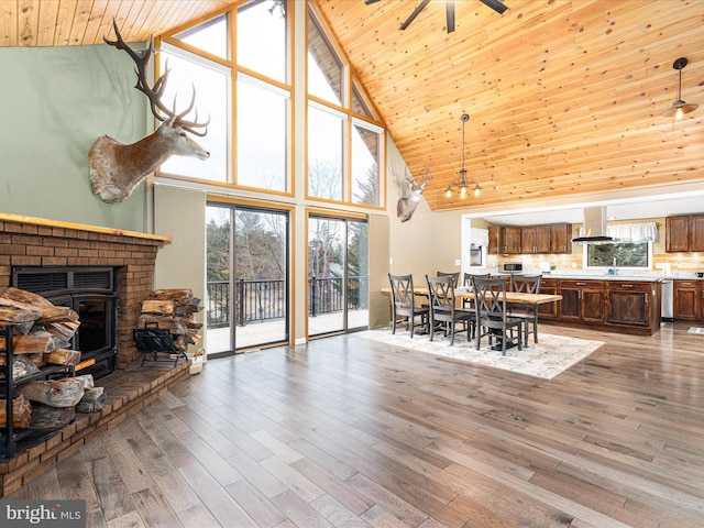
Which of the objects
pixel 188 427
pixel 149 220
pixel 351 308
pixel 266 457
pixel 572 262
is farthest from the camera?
pixel 572 262

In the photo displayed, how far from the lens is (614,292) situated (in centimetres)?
619

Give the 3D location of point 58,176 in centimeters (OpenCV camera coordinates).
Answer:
(-245, -73, 302)

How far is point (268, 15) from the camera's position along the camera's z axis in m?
5.24

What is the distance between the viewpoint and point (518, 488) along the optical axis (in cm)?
191

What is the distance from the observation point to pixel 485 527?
5.35 feet

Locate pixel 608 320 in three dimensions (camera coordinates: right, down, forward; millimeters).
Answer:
(4446, 980, 6262)

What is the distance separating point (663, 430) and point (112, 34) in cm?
562

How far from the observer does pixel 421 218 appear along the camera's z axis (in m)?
7.64

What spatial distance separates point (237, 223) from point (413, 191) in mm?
3574

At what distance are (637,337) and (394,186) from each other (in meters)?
4.76

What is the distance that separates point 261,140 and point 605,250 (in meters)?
8.19

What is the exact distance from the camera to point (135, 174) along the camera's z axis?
3508mm

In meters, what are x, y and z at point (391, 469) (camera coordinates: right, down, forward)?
(0.23, 1.19, 2.09)

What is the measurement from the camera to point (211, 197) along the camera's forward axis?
4523mm

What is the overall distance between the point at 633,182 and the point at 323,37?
17.8 ft

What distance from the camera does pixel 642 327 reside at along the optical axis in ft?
19.4

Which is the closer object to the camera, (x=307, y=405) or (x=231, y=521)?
(x=231, y=521)

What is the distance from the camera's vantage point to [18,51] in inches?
107

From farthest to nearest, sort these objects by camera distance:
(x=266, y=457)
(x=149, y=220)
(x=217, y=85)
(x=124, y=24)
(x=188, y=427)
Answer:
(x=217, y=85) → (x=149, y=220) → (x=124, y=24) → (x=188, y=427) → (x=266, y=457)

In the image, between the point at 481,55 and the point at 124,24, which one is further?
the point at 481,55

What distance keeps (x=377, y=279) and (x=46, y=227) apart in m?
4.83

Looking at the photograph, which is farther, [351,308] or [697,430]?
[351,308]
